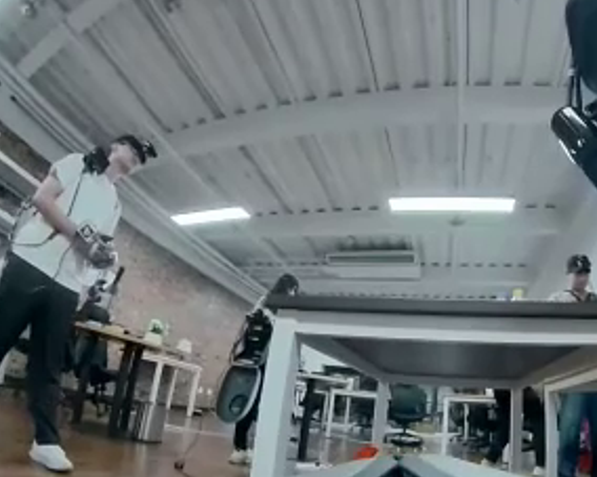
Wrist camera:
> What is the depth value of the surface at (436, 242)? Tell me briefly.
Estimated at 4.28 m.
> What is the depth value of the surface at (171, 423)? Tell me briefly.
Estimated at 3.32 m.
> What is the depth value of the surface at (171, 104)? Tell me briefly.
Estimated at 3.27 m.
